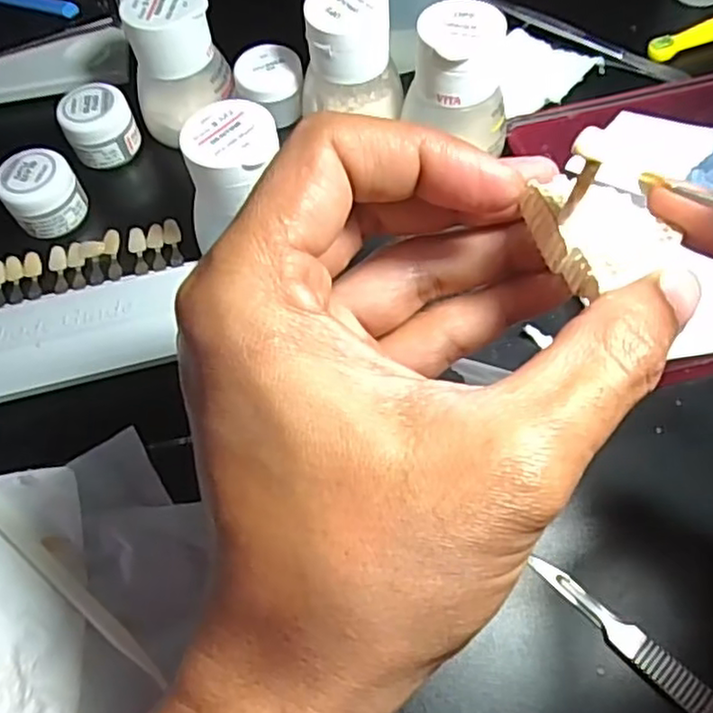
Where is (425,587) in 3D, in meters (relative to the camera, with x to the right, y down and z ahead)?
(0.013, 0.042, 0.122)

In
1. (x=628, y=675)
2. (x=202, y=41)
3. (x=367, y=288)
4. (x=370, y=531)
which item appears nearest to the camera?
(x=370, y=531)

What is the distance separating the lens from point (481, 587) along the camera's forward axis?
125mm

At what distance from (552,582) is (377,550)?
0.428 ft

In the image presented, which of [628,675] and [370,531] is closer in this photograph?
[370,531]

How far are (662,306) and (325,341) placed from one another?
7.1 centimetres

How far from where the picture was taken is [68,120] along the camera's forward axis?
1.039 feet

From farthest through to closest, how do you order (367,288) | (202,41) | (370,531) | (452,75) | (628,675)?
(202,41) → (452,75) → (628,675) → (367,288) → (370,531)

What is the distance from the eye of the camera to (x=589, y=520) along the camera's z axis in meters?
0.24

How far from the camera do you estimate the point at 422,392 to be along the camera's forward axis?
13.3cm

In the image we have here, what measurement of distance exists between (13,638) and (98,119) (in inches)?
8.94

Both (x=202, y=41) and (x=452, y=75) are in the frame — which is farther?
(x=202, y=41)

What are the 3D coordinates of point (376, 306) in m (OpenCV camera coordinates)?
(0.005, -0.013, 0.174)

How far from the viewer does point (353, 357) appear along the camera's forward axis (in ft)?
0.44

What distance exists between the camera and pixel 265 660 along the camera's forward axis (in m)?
0.13

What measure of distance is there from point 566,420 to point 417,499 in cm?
3.1

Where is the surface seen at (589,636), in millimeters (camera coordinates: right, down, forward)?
(76, 91, 219)

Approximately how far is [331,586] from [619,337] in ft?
0.24

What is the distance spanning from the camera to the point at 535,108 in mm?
333

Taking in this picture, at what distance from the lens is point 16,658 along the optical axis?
0.691 ft

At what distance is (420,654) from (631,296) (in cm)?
8.3

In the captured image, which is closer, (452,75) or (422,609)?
(422,609)

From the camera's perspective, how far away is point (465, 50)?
0.903ft
